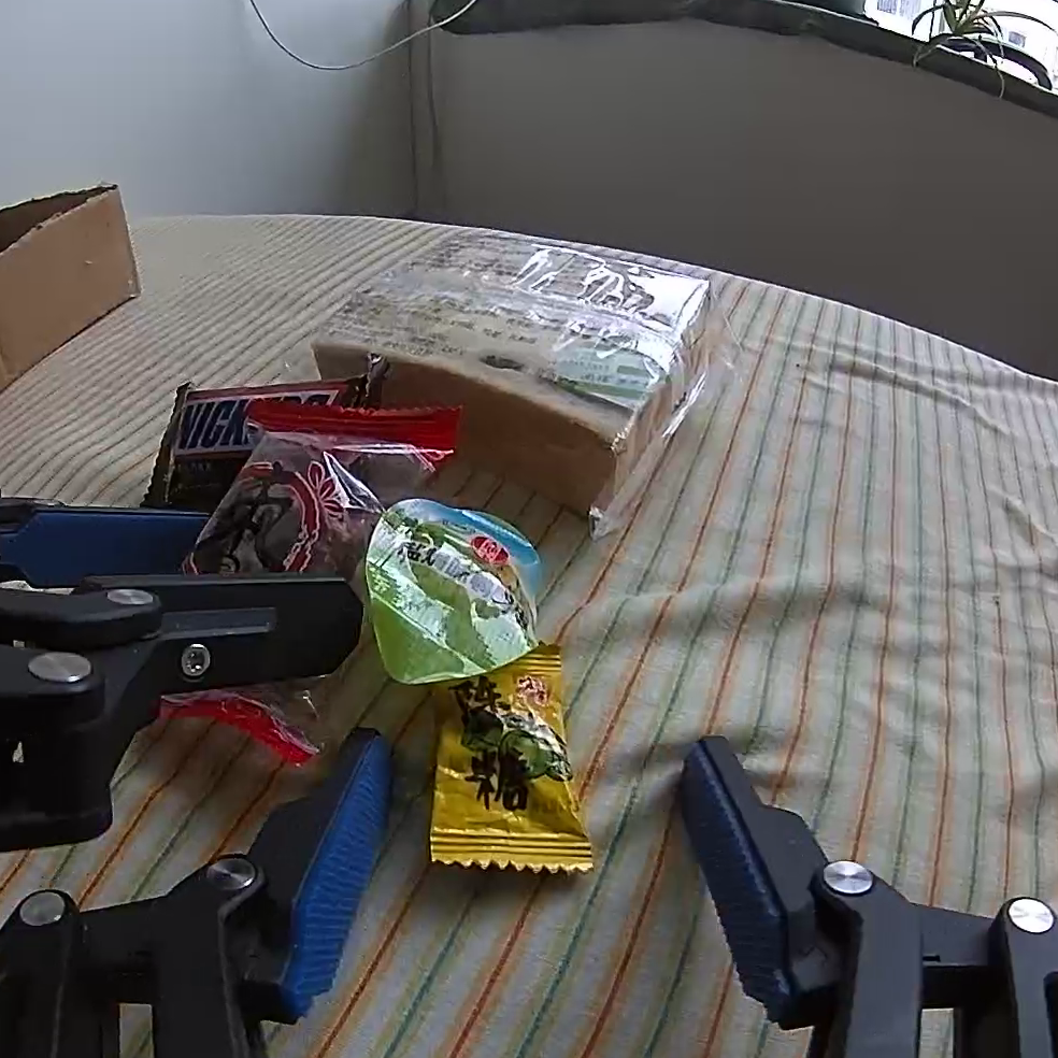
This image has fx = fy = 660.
In the picture, would the yellow candy packet at x=505, y=804 be moved right or left to get to the cream striped cloth at x=984, y=620?
Right.

Which horizontal direction does the cream striped cloth at x=984, y=620 take toward the green snack packet at x=452, y=582 in this image, right or left?
Left.

Which direction in the image, down or up, should the green snack packet at x=452, y=582 be moved toward the yellow candy packet at x=505, y=804?
Down.

Would a 4 centimetres gap between the fingers be too small for the yellow candy packet at x=505, y=804?
No.

Within the camera frame, is the cream striped cloth at x=984, y=620 situated up or down from the yellow candy packet at x=505, y=804?
Up.

